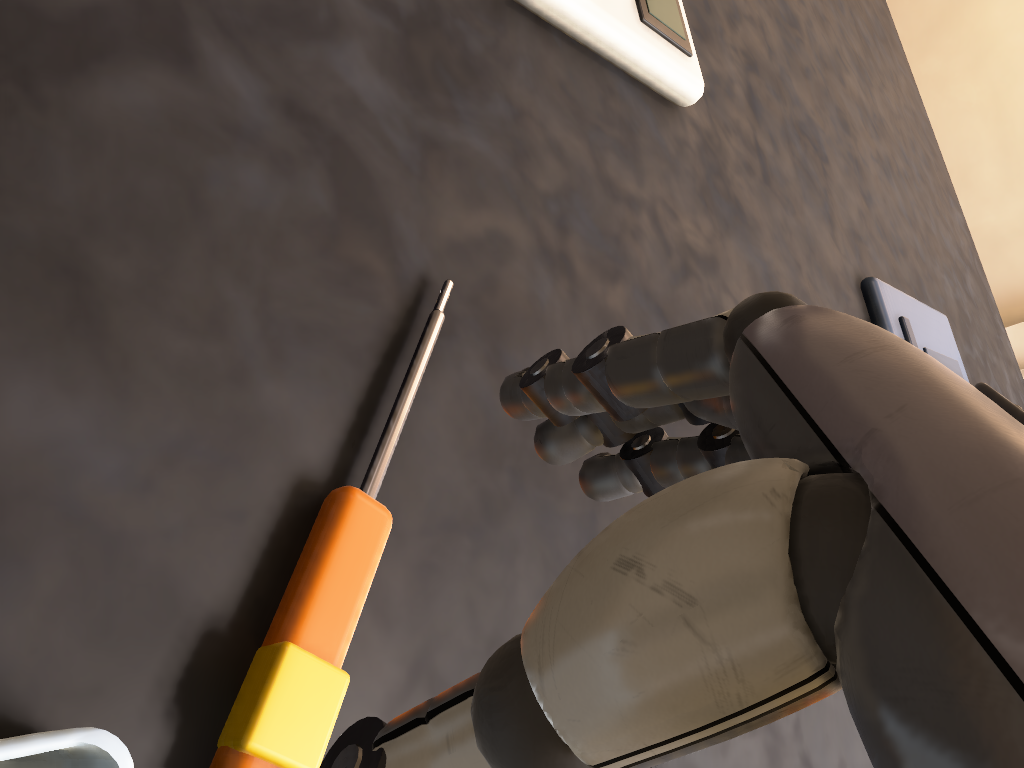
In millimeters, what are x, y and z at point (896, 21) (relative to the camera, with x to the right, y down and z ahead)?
(873, -823, 1841)

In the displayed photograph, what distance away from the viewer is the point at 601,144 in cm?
41.5

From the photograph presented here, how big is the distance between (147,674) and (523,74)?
304mm

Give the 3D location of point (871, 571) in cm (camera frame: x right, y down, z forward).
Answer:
(3.1, 1.6, 7.0)

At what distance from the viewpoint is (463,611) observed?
9.91 inches

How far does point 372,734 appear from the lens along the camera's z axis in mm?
107

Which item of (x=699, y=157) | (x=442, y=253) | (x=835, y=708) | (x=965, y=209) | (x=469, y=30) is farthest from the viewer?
(x=965, y=209)

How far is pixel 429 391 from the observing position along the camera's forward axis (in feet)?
0.891

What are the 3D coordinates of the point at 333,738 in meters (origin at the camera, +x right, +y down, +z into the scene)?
(-0.046, 0.091, 0.208)

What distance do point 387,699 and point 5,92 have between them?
0.184 m

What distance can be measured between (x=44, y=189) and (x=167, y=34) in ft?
0.233

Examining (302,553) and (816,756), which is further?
(816,756)

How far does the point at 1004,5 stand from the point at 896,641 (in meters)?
2.068

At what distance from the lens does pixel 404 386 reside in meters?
0.252

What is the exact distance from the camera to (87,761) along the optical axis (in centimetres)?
15.5

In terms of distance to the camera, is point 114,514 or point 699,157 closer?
point 114,514

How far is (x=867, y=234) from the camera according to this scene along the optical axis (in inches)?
28.32

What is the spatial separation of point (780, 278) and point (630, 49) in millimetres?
186

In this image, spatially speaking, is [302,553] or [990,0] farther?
[990,0]

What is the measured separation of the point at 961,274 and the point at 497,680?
1.025 m

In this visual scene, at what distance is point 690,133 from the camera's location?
504 millimetres

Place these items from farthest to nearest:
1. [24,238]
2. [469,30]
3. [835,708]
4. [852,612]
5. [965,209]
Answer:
[965,209] > [835,708] > [469,30] > [24,238] > [852,612]

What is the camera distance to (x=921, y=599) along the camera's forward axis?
2.55 inches
